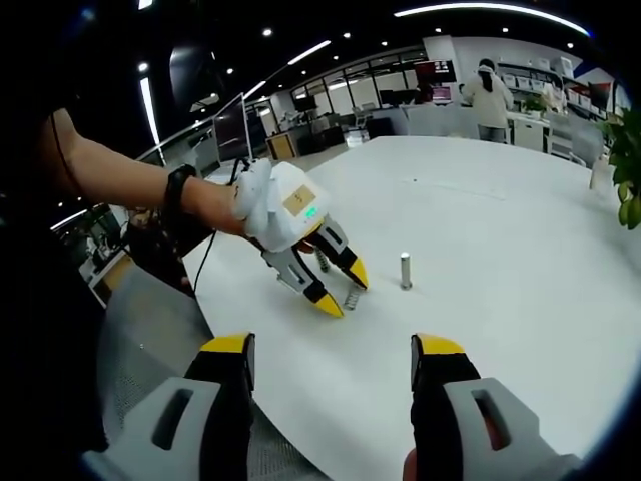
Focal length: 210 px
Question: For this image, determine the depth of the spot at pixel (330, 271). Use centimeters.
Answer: 34.7 centimeters

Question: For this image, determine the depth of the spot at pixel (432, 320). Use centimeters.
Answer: 22.3 centimeters

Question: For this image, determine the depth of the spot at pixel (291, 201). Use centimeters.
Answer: 16.2 centimeters

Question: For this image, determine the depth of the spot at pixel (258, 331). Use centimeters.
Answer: 28.3 centimeters

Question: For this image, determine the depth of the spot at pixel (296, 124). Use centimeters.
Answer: 492.4 centimeters

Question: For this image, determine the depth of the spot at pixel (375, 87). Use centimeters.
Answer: 466.4 centimeters

